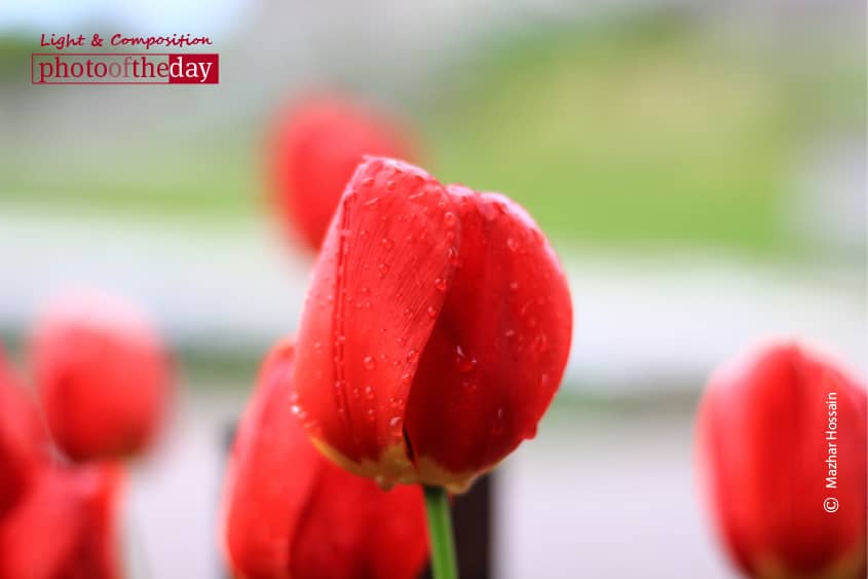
<question>How long is the tulip petal at pixel (375, 316) from one end to the other in m? Reply in plain English.</question>
<answer>0.064 meters or so.</answer>
<question>Does the red tulip at pixel (429, 328) measure wider than 0.1 meters across?</question>
<answer>no</answer>
<question>How far does the camera sit from the tulip petal at pixel (375, 316) in m? Reply in plain English.</question>
<answer>Estimated at 0.360 meters.</answer>
